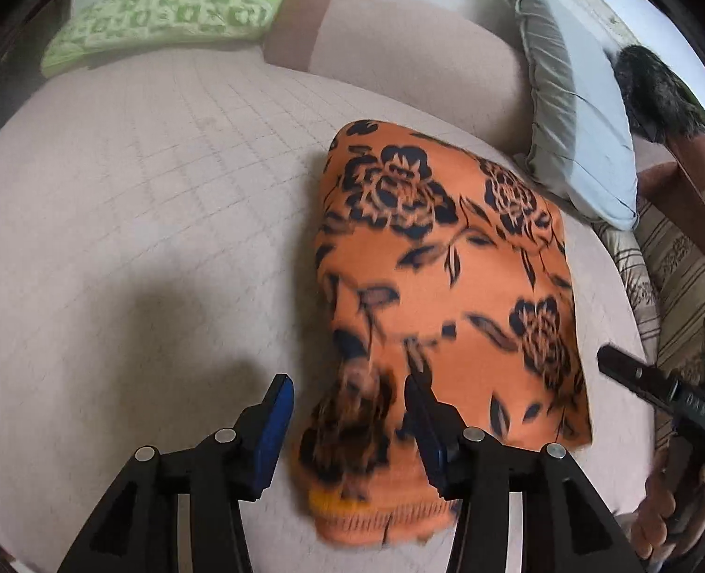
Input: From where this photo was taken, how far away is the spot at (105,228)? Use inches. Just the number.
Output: 5.7
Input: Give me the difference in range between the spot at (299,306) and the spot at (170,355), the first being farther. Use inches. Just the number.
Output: 1.6
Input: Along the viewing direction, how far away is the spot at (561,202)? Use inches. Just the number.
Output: 16.8
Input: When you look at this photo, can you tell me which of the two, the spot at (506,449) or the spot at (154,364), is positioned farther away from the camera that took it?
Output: spot at (154,364)
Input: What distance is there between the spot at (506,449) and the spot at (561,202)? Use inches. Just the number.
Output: 21.4
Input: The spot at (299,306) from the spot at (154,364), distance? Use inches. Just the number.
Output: 3.7
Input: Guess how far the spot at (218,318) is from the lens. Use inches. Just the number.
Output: 6.1
